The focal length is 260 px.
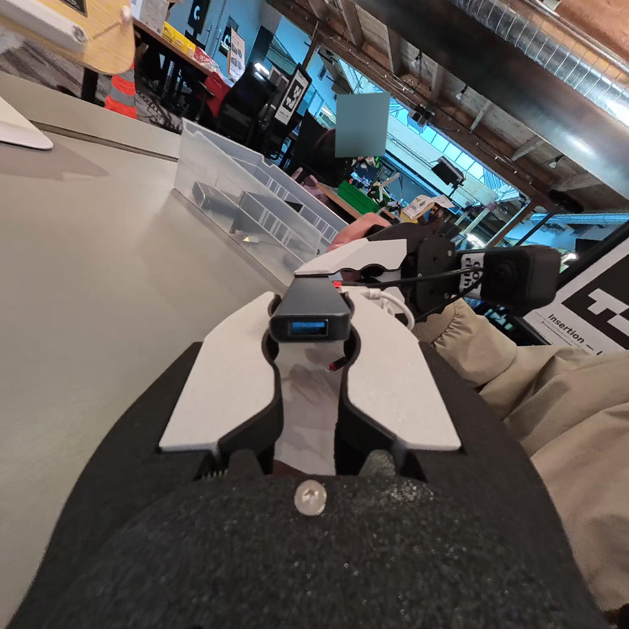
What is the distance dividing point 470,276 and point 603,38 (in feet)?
14.79

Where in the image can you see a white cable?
[384, 299]

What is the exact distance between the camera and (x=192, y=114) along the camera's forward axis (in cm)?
278.3

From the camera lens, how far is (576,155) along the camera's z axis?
3.12 meters

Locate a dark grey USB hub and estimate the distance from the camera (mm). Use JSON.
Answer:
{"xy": [311, 306], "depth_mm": 95}

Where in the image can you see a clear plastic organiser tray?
(258, 207)

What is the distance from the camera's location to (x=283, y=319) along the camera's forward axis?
84 millimetres

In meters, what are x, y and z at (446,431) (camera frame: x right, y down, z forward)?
(0.032, 0.029, 0.064)

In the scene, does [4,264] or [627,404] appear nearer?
[4,264]

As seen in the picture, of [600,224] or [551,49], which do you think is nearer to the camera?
[551,49]

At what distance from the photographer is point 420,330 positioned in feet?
1.18

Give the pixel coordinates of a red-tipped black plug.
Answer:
(337, 364)

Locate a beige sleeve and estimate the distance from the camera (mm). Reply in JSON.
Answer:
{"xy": [527, 408], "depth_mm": 333}

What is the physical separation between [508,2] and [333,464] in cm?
423.0

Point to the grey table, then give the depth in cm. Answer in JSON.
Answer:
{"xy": [102, 306], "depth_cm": 20.8}

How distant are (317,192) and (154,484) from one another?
2265 mm

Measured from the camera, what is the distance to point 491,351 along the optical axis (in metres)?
0.37

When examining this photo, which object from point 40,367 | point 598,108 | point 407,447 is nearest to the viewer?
point 407,447

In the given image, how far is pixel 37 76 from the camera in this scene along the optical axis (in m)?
2.14

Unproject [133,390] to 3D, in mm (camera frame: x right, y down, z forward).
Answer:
(-120, 50, 176)

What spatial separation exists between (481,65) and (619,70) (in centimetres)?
129.3

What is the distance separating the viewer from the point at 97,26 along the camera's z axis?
0.928 feet

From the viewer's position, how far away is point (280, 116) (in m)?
1.62
